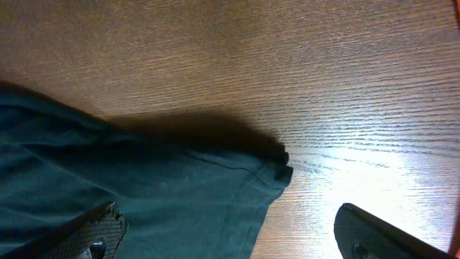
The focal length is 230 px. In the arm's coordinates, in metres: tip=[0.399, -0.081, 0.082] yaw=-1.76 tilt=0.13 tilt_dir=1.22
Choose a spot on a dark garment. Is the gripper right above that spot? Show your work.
Dark garment: at (194, 194)
Spot straight below the gripper: (243, 127)
Error right in the image ≈ -0.041 m
Error up in the image ≈ -0.064 m
Image right, in the arm's axes = (cos(yaw), sin(yaw)) = (cos(-1.76), sin(-1.76)) = (-0.188, -0.982)
Image up, in the arm's axes = (-sin(yaw), cos(yaw)) = (0.982, -0.188)
Move = error right × image right + error up × image up = -0.041 × (-0.188, -0.982) + (-0.064) × (0.982, -0.188) = (-0.055, 0.052) m
Target = tip + move = (0.399, -0.081) + (-0.055, 0.052) = (0.344, -0.029) m
Length of the move = √((-0.055)² + 0.052²) = 0.076 m
Lined up (within 0.02 m)? 0.076 ≥ 0.02, so no
